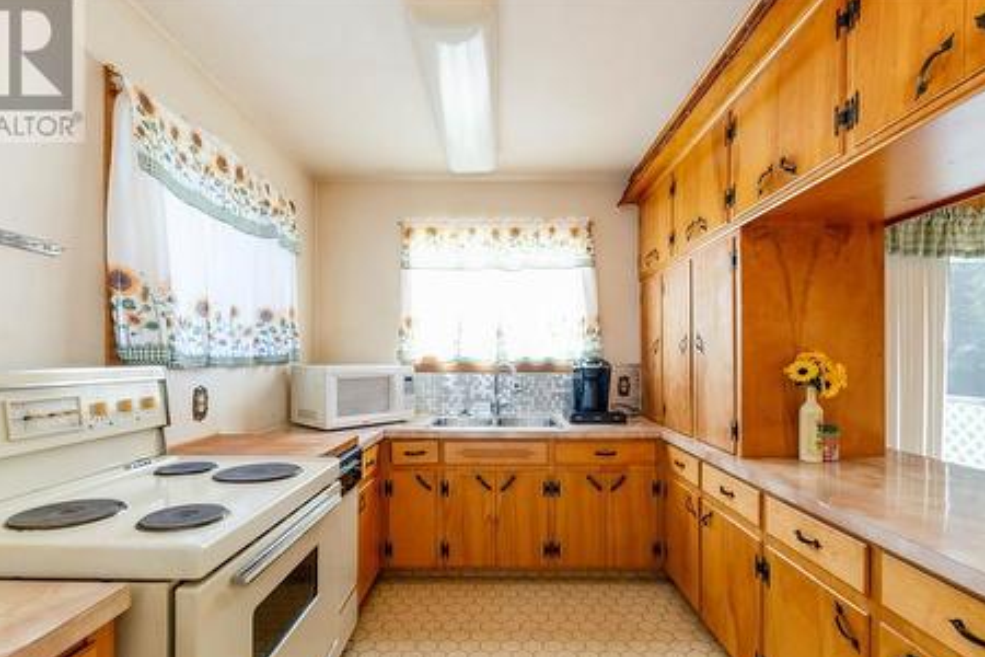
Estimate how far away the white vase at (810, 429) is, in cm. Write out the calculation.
Opposite edges: (810, 385), (810, 462)
Actual size ≈ 27.7 cm
Size in pixels = 462 - 385 = 77 px
Focal length ≈ 500 px
Distance = focal length * actual size / size in pixels = 500 * 27.7 / 77 = 179.9 cm
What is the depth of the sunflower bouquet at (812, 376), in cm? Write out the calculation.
Opposite edges: (791, 360), (846, 386)
Actual size ≈ 21.8 cm
Size in pixels = sqrt((846 - 791)^2 + (386 - 360)^2) = 61 px
Distance = focal length * actual size / size in pixels = 500 * 21.8 / 61 = 178.7 cm
